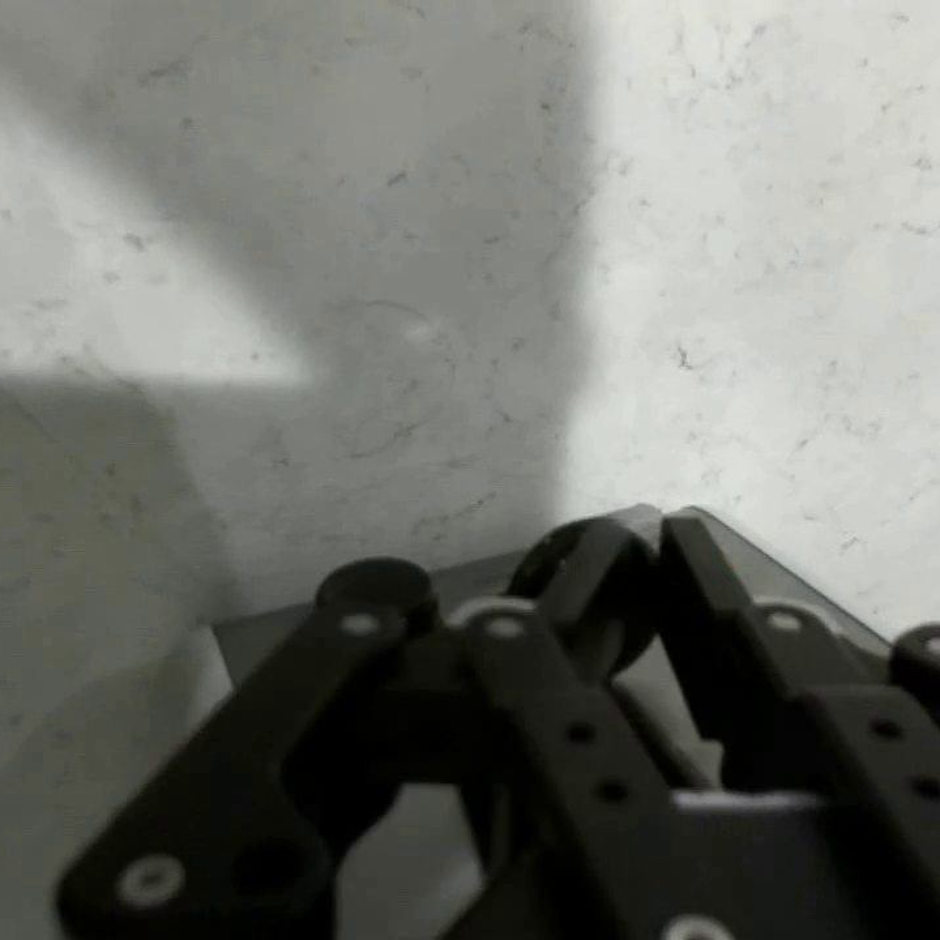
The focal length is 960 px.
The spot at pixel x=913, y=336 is 0.0 centimeters above the counter.
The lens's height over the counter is 20.5 centimeters.
